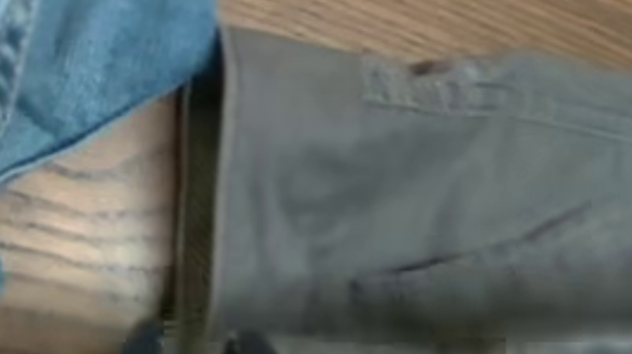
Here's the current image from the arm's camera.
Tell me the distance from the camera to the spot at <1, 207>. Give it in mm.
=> Somewhere near 188 millimetres.
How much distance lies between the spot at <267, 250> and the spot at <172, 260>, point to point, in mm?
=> Roughly 27 millimetres in a straight line.
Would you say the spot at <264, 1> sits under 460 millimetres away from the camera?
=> yes
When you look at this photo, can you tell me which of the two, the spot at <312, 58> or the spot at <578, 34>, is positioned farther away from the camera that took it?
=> The spot at <578, 34> is further.
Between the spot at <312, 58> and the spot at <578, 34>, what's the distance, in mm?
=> That's roughly 105 millimetres.
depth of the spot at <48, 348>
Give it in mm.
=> About 189 millimetres.
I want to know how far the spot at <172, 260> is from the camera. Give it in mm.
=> About 206 millimetres from the camera.
